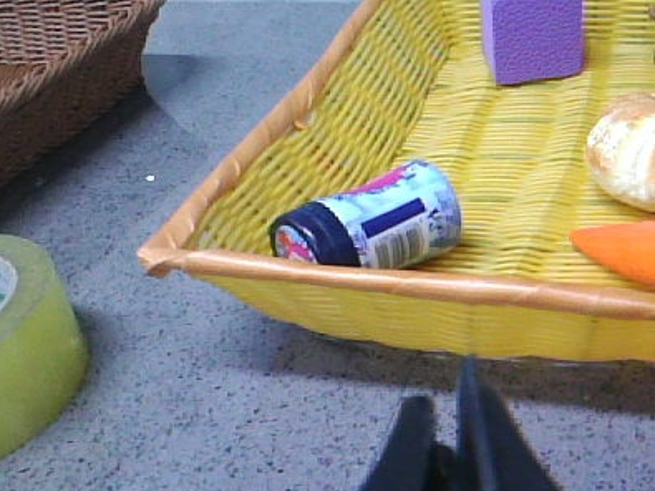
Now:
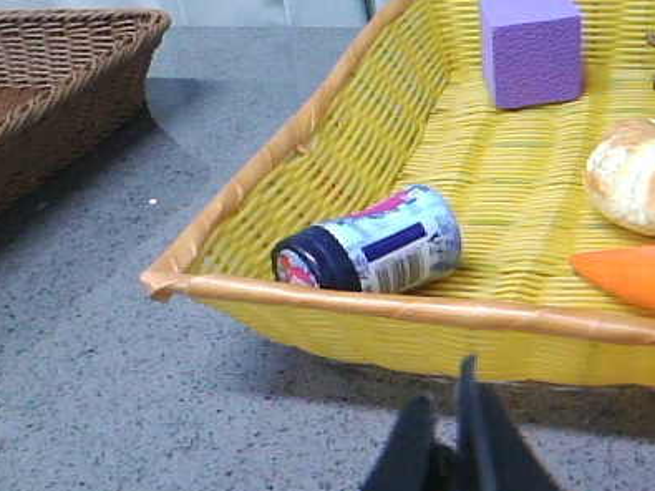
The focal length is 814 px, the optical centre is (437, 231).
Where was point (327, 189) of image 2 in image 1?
[326, 165]
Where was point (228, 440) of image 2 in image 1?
[227, 416]
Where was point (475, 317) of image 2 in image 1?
[474, 292]
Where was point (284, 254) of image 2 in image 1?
[282, 230]
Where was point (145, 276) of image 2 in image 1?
[142, 252]
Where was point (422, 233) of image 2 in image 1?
[421, 208]
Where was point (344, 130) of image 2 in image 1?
[342, 105]
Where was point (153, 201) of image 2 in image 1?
[150, 178]
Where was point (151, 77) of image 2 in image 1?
[148, 53]
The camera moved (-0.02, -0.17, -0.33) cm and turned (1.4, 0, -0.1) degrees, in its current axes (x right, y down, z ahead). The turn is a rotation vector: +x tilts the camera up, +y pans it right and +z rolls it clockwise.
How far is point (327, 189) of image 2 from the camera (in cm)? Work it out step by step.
In image 1: (326, 165)
Lens distortion: small
Without the rotation = (326, 165) rotated by (-1.4, 0, 0.1) degrees = (326, 185)
Shift in y = 185 - 189 = -4 px, too small to triangulate
Estimated depth ≈ 45.7 cm
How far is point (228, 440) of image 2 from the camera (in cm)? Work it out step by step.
In image 1: (227, 416)
Lens distortion: small
Without the rotation = (227, 416) rotated by (-1.4, 0, 0.1) degrees = (225, 437)
Shift in x = 225 - 228 = -3 px, too small to triangulate
Estimated depth ≈ 34.5 cm
